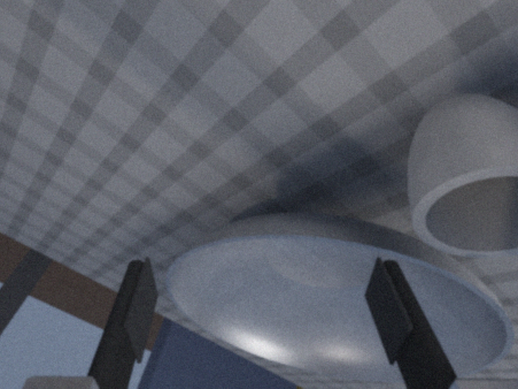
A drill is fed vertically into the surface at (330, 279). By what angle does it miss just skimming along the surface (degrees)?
90
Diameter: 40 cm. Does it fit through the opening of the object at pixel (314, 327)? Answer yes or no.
No.
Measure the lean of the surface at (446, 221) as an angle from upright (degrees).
2
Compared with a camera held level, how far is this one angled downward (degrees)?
40
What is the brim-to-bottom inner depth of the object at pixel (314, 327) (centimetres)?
6
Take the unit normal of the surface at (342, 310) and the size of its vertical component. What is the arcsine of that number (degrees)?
60
